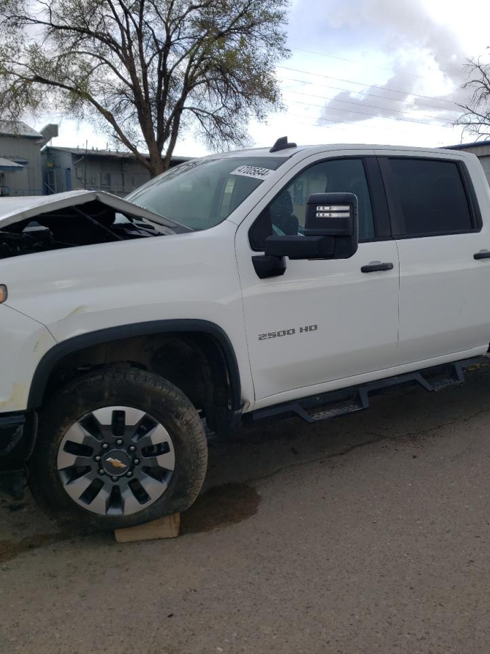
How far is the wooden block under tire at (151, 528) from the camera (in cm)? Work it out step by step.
Edges: (116, 541), (180, 524)
Physical size ≈ 34.6 cm
Size in the image = √((180 − 116)² + (541 − 524)²) = 66 px
Focal length ≈ 680 px
Depth = focal length × physical size / size in the image = 680 × 34.6 / 66 = 356.5 cm
